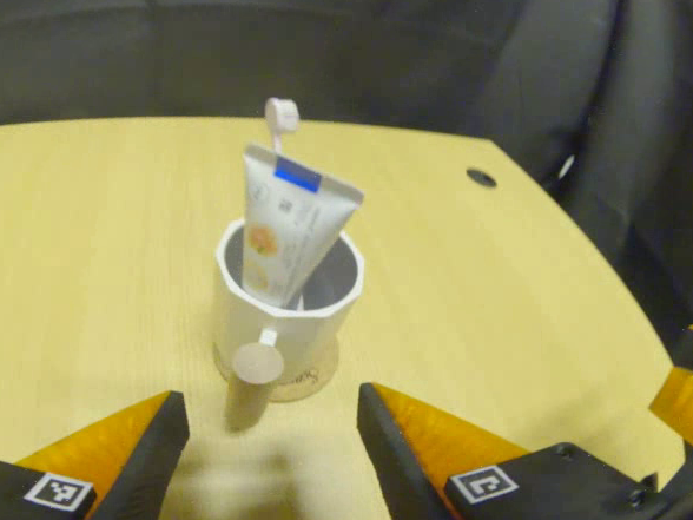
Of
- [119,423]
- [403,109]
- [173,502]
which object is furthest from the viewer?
[403,109]

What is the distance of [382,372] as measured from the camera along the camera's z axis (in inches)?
9.95

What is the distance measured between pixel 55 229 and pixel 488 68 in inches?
29.92

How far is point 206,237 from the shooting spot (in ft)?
0.975

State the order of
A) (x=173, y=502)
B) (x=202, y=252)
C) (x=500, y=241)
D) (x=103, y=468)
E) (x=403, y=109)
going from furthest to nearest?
(x=403, y=109) > (x=500, y=241) > (x=202, y=252) > (x=173, y=502) > (x=103, y=468)

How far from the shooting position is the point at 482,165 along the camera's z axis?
1.812 ft

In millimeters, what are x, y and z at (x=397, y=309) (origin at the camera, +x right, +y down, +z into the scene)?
(42, 45, 299)

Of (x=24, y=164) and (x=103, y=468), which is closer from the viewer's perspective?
(x=103, y=468)

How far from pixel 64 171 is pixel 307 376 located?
1.108 feet

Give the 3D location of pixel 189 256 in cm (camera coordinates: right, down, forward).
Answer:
(-12.3, -0.2, 27.7)

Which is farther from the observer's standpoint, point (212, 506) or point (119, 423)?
point (212, 506)

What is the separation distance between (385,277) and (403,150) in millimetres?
280

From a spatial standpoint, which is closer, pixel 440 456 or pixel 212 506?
pixel 440 456

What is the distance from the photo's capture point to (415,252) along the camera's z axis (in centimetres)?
35.4

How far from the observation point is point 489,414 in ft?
0.824

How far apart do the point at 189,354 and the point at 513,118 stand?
807 mm

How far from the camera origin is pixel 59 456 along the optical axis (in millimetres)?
69

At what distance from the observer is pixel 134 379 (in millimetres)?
195

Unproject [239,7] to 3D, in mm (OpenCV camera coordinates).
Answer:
(-132, -415, 416)

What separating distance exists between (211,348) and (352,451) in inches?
4.63

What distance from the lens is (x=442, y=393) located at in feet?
0.831

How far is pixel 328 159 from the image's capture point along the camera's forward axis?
444 millimetres

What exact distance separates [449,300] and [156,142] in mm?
376
